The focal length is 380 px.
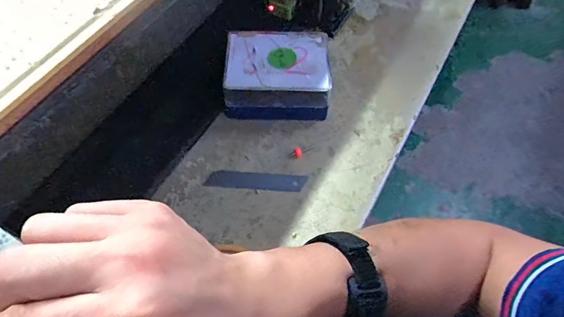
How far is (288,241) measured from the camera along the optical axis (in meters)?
0.346

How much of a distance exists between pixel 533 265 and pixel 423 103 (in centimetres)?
20.7

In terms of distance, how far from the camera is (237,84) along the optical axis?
37.2cm

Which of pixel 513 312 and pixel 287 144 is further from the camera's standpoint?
pixel 287 144

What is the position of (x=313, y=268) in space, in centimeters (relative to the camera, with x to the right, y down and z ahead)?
(2.1, 7.2, 24.8)

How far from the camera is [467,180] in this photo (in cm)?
47.4

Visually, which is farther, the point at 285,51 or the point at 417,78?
the point at 417,78

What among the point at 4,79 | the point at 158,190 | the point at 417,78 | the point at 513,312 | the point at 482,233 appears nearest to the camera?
the point at 4,79

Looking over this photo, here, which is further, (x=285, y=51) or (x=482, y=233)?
(x=285, y=51)

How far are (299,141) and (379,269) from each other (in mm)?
166

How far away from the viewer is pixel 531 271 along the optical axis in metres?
0.278

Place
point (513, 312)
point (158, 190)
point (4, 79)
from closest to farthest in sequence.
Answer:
point (4, 79)
point (513, 312)
point (158, 190)

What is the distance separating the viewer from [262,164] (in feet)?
1.257

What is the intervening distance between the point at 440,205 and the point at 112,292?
1.628 ft

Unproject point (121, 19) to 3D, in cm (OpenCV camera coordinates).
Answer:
(-10.2, -8.9, 24.3)

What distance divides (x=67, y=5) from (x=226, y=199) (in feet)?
0.660

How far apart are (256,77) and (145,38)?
136 millimetres

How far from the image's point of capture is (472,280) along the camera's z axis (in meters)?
0.302

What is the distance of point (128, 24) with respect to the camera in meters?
0.247

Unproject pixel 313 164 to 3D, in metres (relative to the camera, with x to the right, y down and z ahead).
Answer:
(0.032, 0.006, 0.384)

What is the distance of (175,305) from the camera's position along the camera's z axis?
16.6 cm

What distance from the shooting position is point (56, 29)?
229mm

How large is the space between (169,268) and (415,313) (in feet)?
0.685
